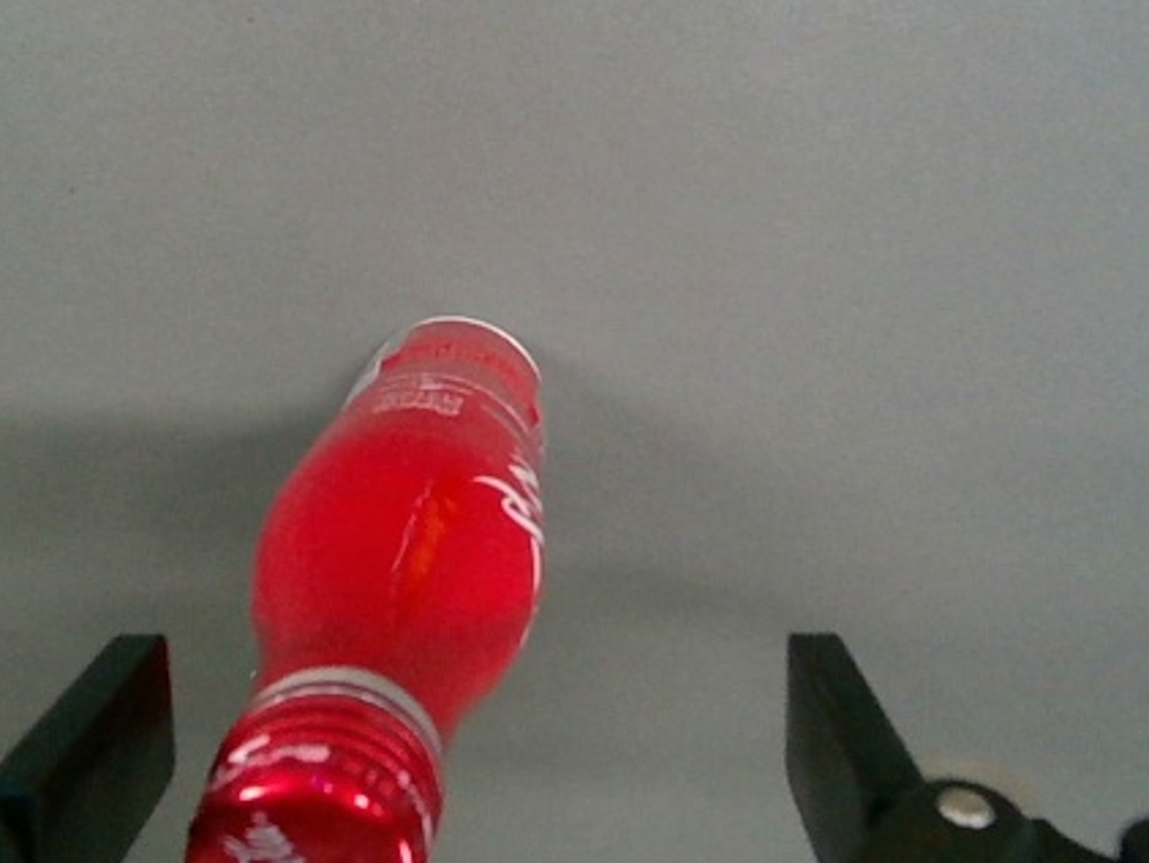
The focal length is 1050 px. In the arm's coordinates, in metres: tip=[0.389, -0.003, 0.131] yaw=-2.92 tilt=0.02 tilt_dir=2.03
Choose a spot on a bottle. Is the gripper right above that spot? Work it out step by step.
Bottle: pixel (387, 649)
Where the gripper would land: (466, 655)
Error right in the image ≈ -0.008 m
Error up in the image ≈ 0.011 m
Image right, in the arm's axes = (cos(yaw), sin(yaw)) = (cos(-2.92), sin(-2.92)) = (-0.976, -0.220)
Image up, in the arm's axes = (-sin(yaw), cos(yaw)) = (0.220, -0.976)
Move = error right × image right + error up × image up = -0.008 × (-0.976, -0.220) + 0.011 × (0.220, -0.976) = (0.010, -0.009) m
New position = tip + move = (0.389, -0.003) + (0.010, -0.009) = (0.399, -0.012) m
Distance to move = √(0.010² + (-0.009)²) = 0.013 m
Lined up (within 0.02 m)? 0.013 < 0.02, so yes
